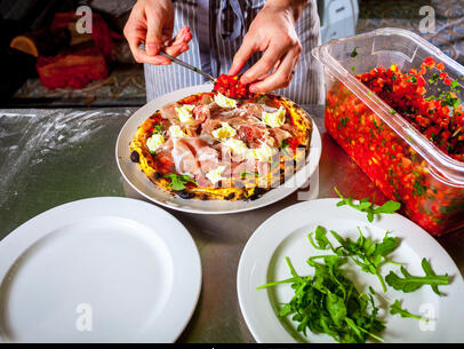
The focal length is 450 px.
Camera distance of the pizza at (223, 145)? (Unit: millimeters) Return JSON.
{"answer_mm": 702}
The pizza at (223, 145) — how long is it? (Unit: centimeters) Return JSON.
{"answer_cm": 27.9}
